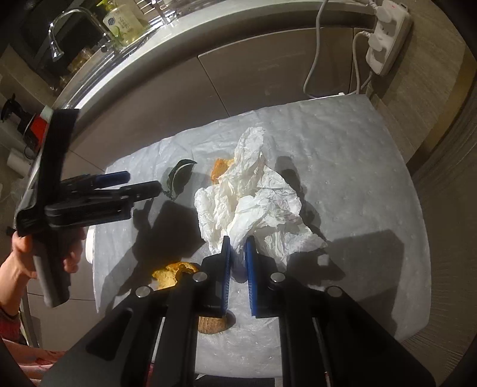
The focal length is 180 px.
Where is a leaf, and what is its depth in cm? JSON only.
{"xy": [180, 174], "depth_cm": 27.0}
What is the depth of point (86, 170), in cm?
45.0
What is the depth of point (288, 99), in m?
0.348
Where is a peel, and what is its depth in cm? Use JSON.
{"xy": [174, 274], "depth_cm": 20.0}
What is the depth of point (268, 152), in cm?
23.8
